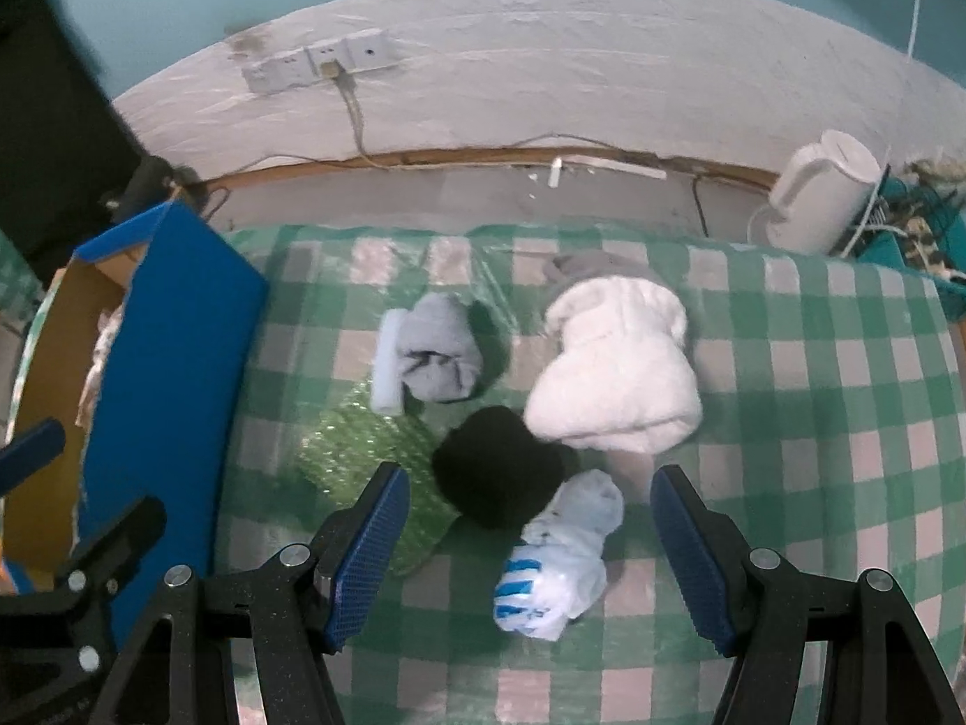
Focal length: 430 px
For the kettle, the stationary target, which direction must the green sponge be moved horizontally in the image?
right
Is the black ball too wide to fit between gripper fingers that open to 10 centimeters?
No
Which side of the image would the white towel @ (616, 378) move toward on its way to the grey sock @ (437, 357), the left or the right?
left
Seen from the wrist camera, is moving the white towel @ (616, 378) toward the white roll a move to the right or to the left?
left
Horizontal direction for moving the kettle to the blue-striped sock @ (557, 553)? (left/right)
left
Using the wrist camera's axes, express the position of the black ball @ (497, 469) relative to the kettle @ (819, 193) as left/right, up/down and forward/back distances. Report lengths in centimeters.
left by 48.7, then down by 32.6, then back by 33.3
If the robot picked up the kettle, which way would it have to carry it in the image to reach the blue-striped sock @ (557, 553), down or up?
down
